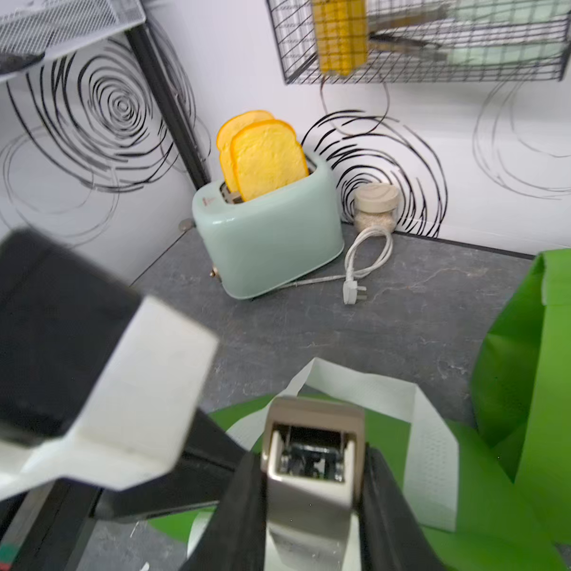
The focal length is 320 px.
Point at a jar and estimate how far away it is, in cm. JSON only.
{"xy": [377, 197], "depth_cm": 56.9}
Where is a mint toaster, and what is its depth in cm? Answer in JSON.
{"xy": [272, 236], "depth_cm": 48.7}
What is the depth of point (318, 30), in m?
0.323
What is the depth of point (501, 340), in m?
0.308
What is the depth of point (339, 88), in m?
0.540
